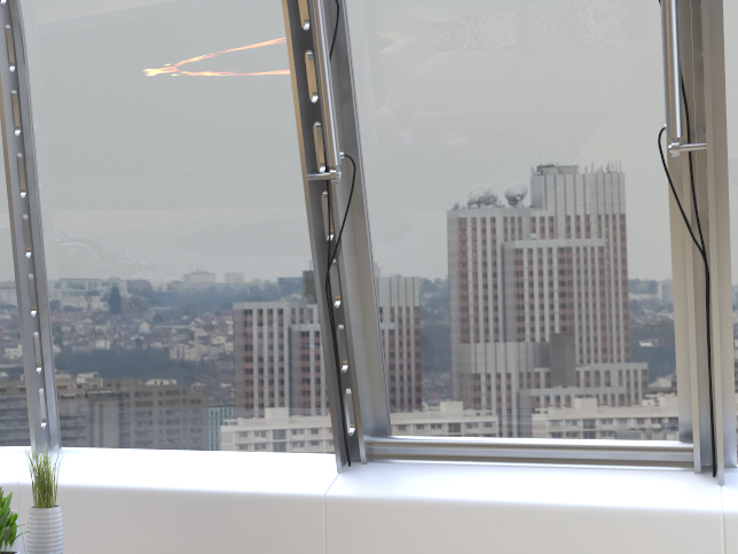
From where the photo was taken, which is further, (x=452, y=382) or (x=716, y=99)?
(x=452, y=382)

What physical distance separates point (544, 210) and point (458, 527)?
133 centimetres

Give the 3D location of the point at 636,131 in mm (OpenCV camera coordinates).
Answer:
(1046, -570, 4063)

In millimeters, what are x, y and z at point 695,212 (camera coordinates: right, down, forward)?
(1262, -249, 4034)

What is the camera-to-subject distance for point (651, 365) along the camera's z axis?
14.0 feet

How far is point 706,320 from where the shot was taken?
3906 mm

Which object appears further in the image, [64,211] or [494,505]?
[64,211]

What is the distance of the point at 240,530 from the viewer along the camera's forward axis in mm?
4335

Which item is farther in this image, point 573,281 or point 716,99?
point 573,281

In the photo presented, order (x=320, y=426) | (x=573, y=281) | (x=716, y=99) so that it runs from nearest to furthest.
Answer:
1. (x=716, y=99)
2. (x=573, y=281)
3. (x=320, y=426)

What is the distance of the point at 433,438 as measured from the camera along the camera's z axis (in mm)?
4448

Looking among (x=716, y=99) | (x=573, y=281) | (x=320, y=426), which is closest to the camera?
(x=716, y=99)

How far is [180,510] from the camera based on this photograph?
443 cm

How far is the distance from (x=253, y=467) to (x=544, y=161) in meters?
1.86

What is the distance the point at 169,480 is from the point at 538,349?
1.74m

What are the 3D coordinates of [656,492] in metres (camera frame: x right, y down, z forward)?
(1.09, 0.82, 3.96)

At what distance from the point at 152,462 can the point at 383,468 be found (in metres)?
1.13

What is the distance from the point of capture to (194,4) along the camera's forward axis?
14.6 ft

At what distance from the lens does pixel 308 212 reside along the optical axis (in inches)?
165

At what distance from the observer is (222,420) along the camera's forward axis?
4.91m

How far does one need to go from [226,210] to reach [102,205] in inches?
25.7

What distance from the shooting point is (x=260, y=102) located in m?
4.48

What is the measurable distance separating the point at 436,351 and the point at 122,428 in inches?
67.4
